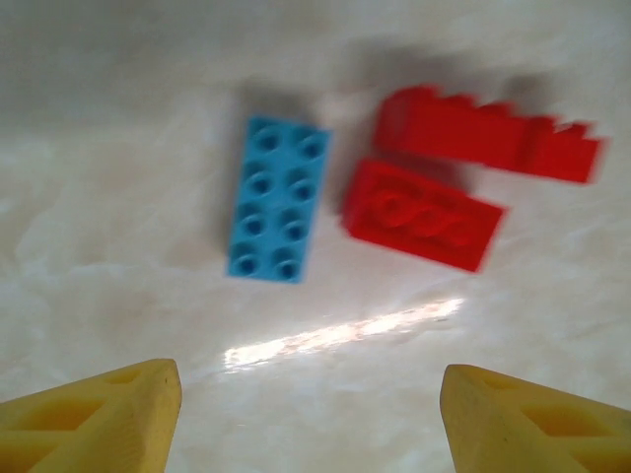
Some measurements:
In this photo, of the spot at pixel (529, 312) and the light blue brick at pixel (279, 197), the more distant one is the spot at pixel (529, 312).
